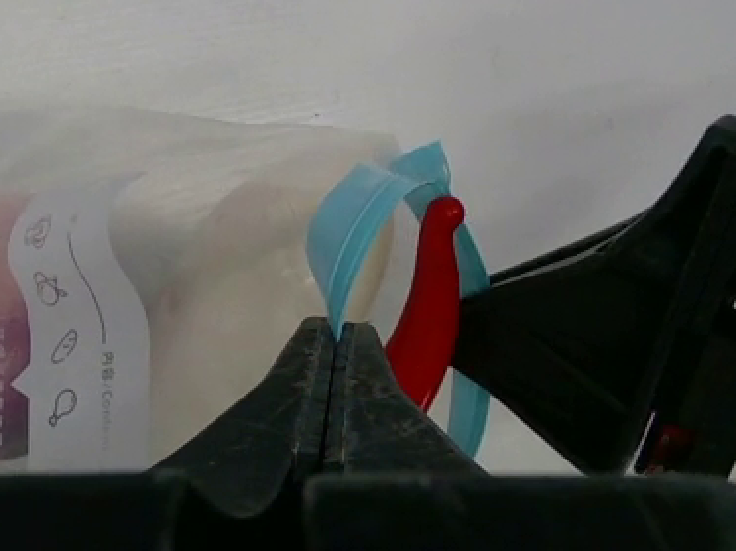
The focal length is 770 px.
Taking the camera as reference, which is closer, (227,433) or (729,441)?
(227,433)

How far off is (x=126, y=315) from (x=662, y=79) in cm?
35.8

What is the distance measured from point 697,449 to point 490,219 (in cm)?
20.6

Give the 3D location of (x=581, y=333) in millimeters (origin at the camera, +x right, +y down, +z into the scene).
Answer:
(58, 16, 209)

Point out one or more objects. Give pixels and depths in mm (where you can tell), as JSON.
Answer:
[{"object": "curved red chili", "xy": [424, 306], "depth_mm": 219}, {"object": "pale white radish", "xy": [229, 270]}]

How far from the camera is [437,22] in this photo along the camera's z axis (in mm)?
374

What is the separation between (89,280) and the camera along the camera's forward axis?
218mm

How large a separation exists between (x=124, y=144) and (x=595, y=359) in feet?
0.643

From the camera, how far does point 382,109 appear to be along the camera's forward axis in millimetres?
356

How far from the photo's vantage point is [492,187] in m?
0.383

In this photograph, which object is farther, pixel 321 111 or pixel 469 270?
pixel 321 111

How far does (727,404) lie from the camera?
181 millimetres

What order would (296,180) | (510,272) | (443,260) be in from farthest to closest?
1. (296,180)
2. (510,272)
3. (443,260)

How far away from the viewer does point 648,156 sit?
0.436 meters

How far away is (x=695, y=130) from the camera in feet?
1.497

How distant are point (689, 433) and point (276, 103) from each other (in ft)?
0.713

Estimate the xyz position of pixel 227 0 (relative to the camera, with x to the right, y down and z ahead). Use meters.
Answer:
(-0.060, -0.117, 0.324)

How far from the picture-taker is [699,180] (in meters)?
0.175
